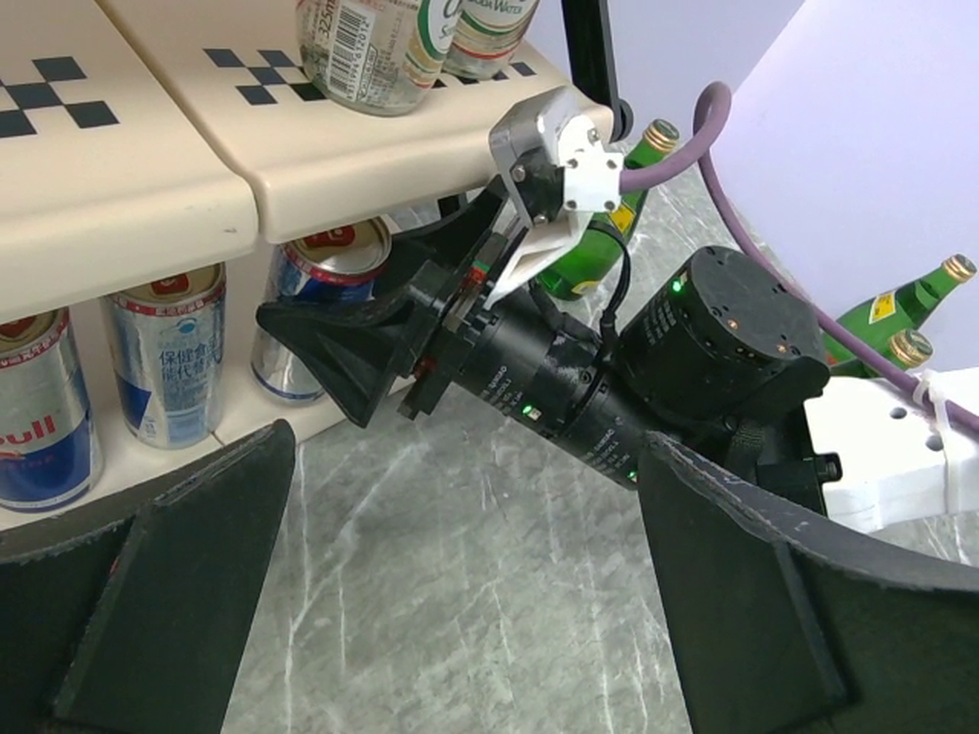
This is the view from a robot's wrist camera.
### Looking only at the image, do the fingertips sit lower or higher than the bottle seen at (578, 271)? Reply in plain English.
In the image, the fingertips appear lower than the bottle seen at (578, 271).

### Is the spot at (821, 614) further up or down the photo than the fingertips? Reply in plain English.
In the photo, the spot at (821, 614) appears further down.

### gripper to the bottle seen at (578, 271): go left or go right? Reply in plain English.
To line up with the bottle seen at (578, 271), the gripper must shift right.

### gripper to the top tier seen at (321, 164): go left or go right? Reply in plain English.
To line up with the top tier seen at (321, 164), the gripper must shift left.

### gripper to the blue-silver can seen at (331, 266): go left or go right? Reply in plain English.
To line up with the blue-silver can seen at (331, 266), the gripper must shift left.

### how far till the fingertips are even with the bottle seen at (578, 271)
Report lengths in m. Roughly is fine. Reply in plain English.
The gripper's remaining advance to be level with the bottle seen at (578, 271) is 0.36m.

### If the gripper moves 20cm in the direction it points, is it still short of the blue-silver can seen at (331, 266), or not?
no

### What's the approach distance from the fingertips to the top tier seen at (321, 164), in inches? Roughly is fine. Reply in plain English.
The top tier seen at (321, 164) lies ahead of the gripper tips, along the gripper axis, by 5in.

